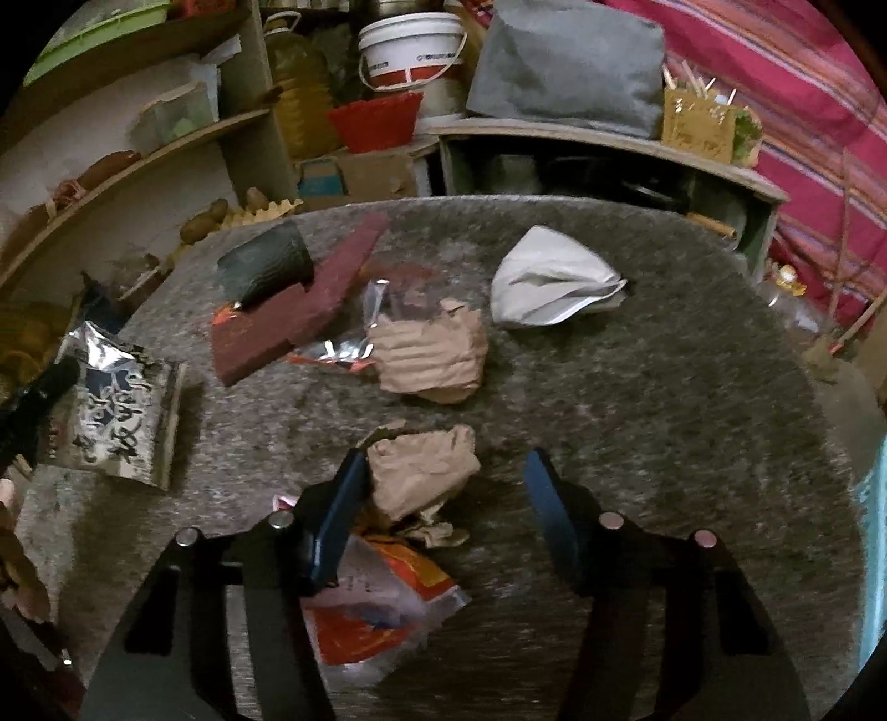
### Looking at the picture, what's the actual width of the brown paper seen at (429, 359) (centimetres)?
roughly 5 cm

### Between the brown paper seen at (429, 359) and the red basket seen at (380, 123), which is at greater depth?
the red basket

